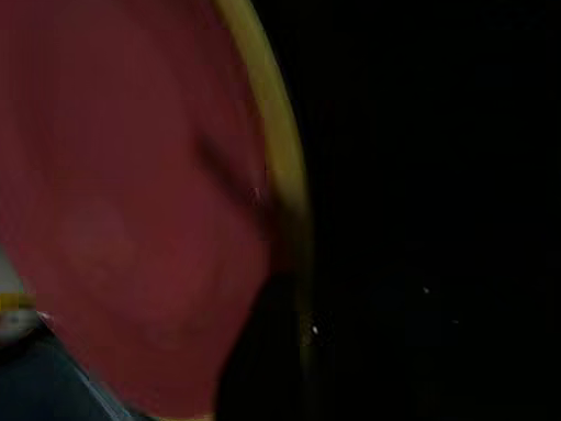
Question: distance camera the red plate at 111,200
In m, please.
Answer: I'd estimate 0.185 m.

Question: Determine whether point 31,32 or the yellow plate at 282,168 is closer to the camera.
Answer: The yellow plate at 282,168 is closer.

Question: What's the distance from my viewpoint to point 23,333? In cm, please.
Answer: Roughly 27.7 cm from the viewpoint.

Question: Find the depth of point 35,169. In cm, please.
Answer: The depth is 21.4 cm.

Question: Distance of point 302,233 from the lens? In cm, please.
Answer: It's roughly 10.6 cm from the lens.

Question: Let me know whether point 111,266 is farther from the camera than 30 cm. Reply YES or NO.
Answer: NO.

